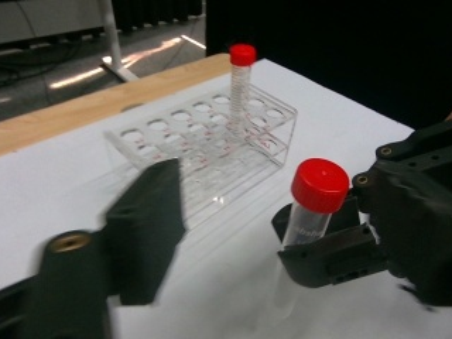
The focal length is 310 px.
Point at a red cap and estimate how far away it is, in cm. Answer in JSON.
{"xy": [322, 182], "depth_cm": 11.3}
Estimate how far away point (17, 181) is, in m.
0.288
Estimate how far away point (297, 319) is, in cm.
22.2
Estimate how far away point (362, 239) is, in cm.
12.0
